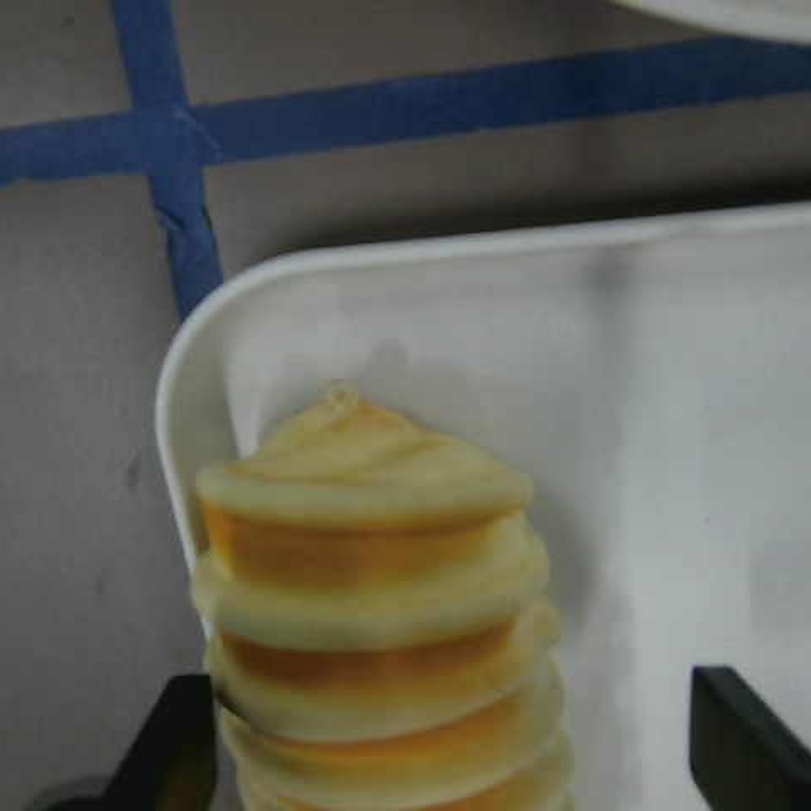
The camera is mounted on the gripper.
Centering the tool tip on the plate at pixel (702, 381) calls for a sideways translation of 5 cm right.
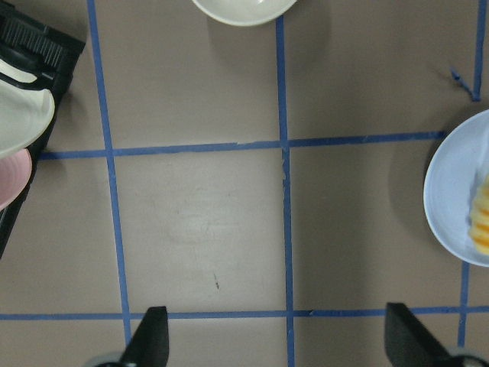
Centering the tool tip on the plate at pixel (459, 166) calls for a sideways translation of 26 cm right.
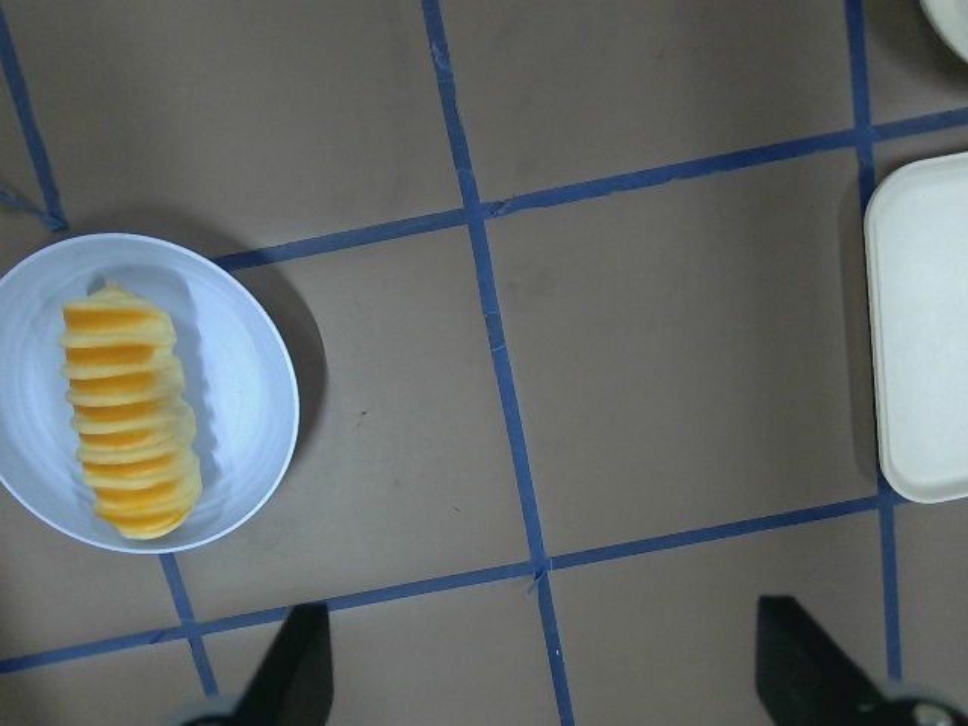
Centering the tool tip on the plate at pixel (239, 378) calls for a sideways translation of 17 cm left.
